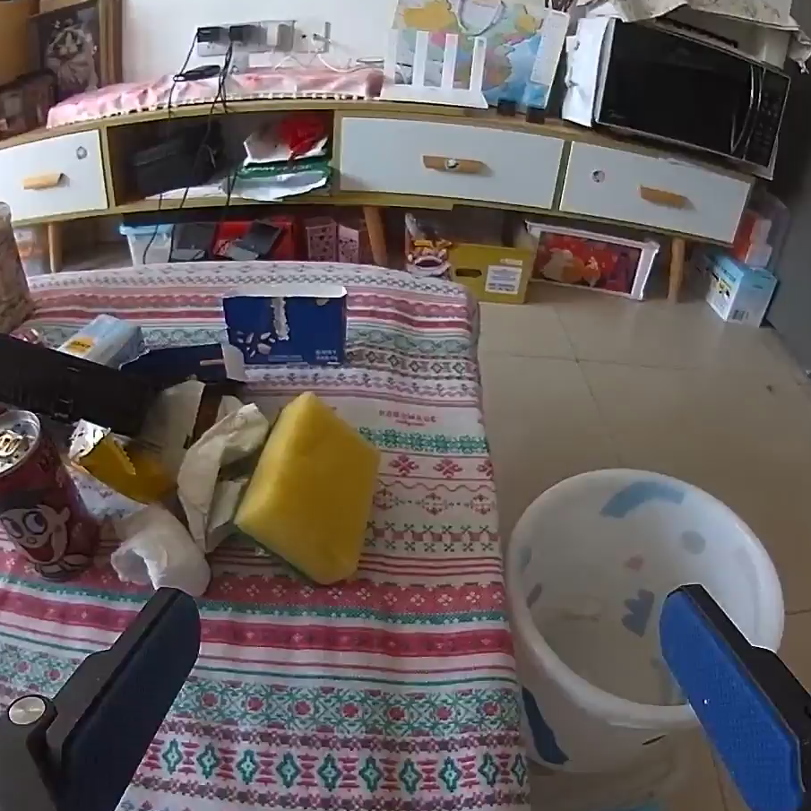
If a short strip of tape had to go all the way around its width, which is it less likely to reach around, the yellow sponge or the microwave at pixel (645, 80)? the microwave
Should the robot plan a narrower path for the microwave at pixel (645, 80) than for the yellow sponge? no
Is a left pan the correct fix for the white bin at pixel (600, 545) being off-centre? no
